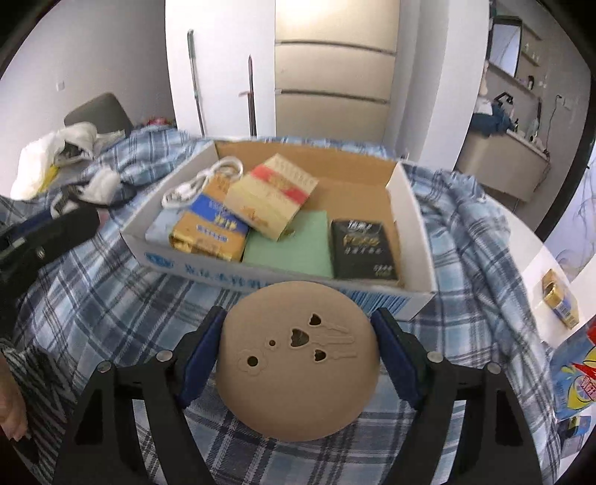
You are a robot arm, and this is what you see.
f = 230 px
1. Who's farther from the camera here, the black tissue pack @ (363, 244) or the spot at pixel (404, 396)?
The black tissue pack @ (363, 244), I'd say.
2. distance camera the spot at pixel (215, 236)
Close to 16.6 centimetres.
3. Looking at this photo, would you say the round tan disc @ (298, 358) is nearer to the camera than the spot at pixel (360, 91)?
Yes
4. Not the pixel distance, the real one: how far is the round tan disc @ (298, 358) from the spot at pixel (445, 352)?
Roughly 12.4 centimetres.
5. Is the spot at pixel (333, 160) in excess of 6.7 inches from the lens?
Yes
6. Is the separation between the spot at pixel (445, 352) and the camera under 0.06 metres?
No
